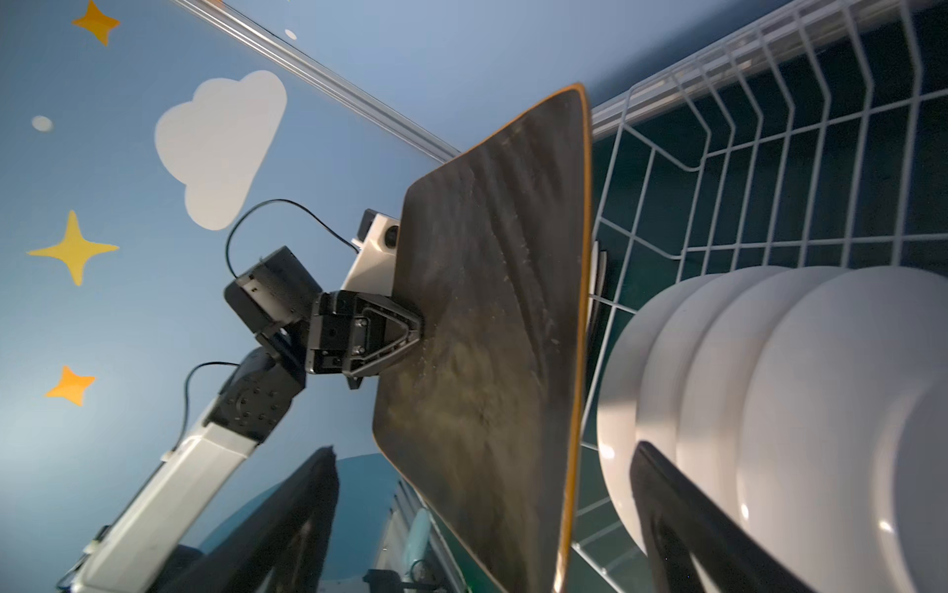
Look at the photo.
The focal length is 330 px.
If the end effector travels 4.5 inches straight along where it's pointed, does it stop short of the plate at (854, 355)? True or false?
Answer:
False
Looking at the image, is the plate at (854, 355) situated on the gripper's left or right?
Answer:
Right
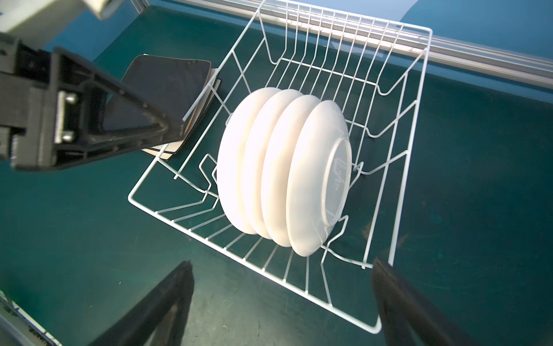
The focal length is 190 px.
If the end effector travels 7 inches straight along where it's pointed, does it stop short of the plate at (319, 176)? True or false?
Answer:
False
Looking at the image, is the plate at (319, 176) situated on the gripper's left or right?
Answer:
Right
